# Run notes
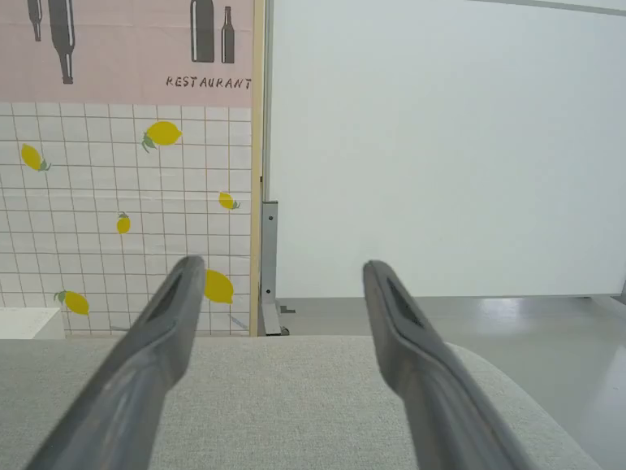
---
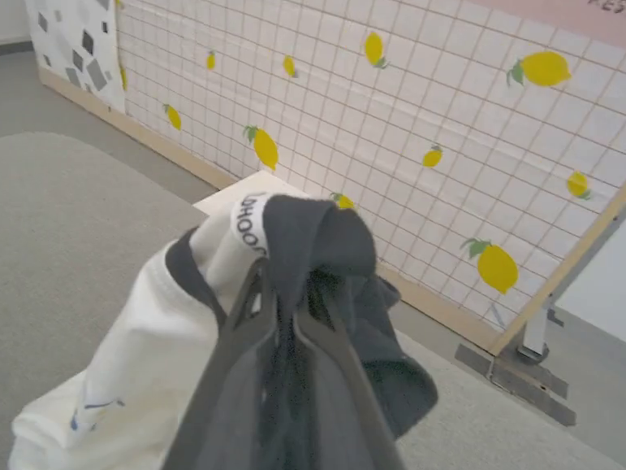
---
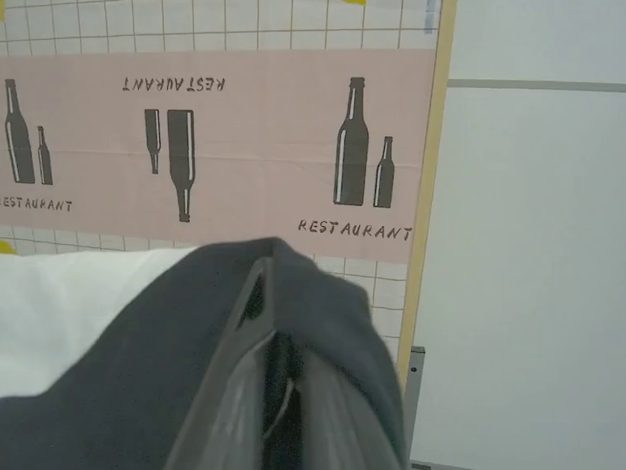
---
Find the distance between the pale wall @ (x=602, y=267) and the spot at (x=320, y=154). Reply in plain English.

The segment joining the pale wall @ (x=602, y=267) and the spot at (x=320, y=154) has a length of 553 millimetres.

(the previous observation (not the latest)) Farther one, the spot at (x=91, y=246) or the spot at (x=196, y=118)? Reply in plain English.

Looking at the spot at (x=91, y=246) and the spot at (x=196, y=118), the one further back is the spot at (x=196, y=118).

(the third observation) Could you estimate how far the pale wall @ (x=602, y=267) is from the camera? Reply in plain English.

The pale wall @ (x=602, y=267) appears at a camera distance of 754 millimetres.

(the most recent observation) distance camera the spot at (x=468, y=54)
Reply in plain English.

In camera coordinates, the spot at (x=468, y=54) has a depth of 677 millimetres.

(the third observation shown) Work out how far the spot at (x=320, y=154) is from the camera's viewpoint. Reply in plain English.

From the lens, the spot at (x=320, y=154) is about 605 millimetres away.

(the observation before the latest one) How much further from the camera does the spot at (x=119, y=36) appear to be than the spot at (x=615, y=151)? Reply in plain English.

The spot at (x=119, y=36) is farther from the camera than the spot at (x=615, y=151) by 457 millimetres.

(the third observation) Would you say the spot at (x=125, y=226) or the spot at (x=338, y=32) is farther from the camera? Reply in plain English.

In terms of distance to the camera, between the spot at (x=125, y=226) and the spot at (x=338, y=32) the larger belongs to the spot at (x=125, y=226).

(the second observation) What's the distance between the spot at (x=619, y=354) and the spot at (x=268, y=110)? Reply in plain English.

The estimated distance from the spot at (x=268, y=110) to the spot at (x=619, y=354) is 982 millimetres.

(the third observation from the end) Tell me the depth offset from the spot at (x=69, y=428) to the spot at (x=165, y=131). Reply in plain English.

The front-to-back separation from the spot at (x=69, y=428) back to the spot at (x=165, y=131) is 751 millimetres.

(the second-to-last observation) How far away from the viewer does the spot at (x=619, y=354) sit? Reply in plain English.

The camera sees the spot at (x=619, y=354) at a depth of 962 millimetres.

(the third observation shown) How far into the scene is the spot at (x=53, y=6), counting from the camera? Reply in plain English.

The spot at (x=53, y=6) lies at roughly 598 millimetres from the camera.

